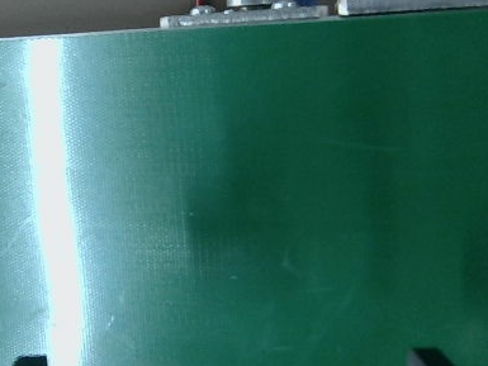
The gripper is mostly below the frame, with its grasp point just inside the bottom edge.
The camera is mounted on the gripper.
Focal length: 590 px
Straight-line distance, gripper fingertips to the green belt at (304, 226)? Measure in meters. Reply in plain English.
I'd put it at 0.047 m.

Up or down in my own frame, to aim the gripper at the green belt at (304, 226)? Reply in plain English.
Move up.

